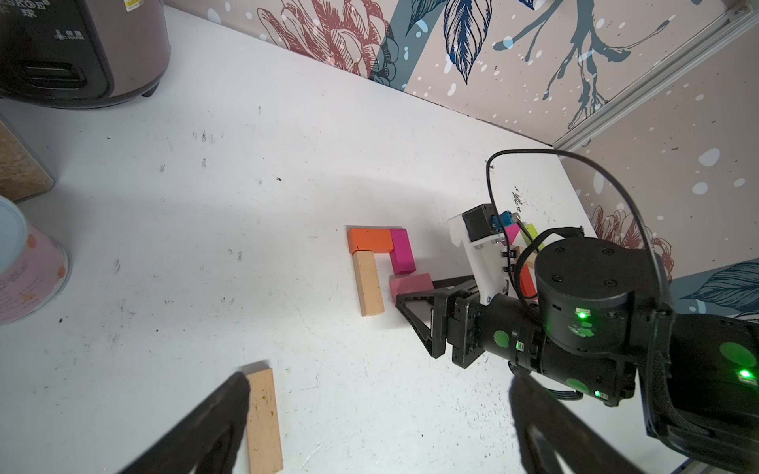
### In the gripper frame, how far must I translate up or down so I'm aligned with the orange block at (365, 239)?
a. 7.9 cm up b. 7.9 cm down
b

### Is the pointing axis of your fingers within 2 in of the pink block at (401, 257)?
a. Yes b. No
b

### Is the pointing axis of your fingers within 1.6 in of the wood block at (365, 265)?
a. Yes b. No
b

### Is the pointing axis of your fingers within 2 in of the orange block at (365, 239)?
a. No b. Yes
a

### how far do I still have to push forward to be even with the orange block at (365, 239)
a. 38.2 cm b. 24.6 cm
b

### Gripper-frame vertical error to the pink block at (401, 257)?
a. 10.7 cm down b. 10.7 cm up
a

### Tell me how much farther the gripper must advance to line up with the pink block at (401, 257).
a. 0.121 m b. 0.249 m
b

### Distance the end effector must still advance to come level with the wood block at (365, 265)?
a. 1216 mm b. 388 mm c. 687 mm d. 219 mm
d

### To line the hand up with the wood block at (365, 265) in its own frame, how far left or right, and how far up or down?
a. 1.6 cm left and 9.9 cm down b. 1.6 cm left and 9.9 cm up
a

